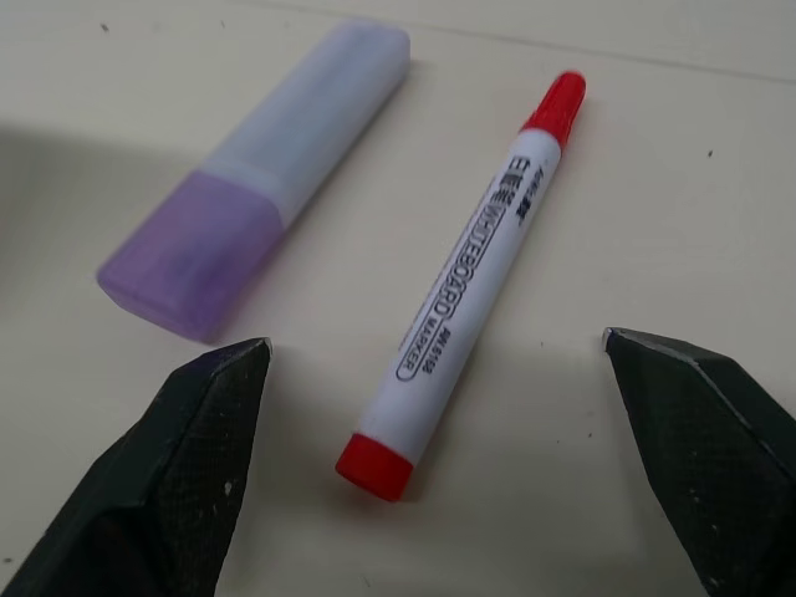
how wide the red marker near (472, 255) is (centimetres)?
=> 1.4 centimeters
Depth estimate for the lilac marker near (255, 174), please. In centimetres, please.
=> 11.8 centimeters
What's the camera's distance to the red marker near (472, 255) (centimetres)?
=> 11.2 centimeters
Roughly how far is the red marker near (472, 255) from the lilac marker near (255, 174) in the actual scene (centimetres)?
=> 5.5 centimeters
